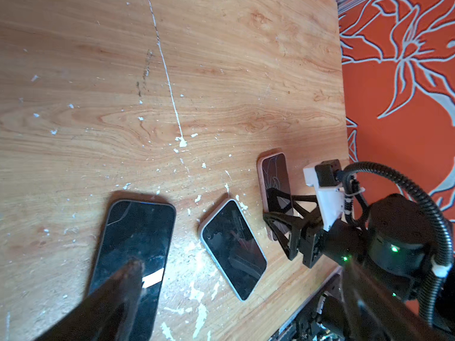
Input: How much space is there between your fingertips and the phone case at [208, 219]?
Output: 7.8 inches
